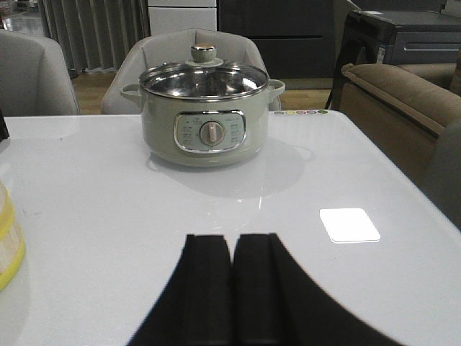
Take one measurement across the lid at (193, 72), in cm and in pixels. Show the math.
True size: about 23.2 cm
Edge pixels: (144, 72), (265, 72)
Size in the image = 265 - 144 = 121 px
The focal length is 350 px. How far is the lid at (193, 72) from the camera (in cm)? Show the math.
Distance from the camera = focal length * true size / size in the image = 350 * 23.2 / 121 = 67.1 cm
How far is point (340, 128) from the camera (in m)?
0.825
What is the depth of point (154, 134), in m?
0.624
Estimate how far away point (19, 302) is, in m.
0.396
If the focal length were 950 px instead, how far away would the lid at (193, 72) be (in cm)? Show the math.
Distance from the camera = focal length * true size / size in the image = 950 * 23.2 / 121 = 182.1 cm
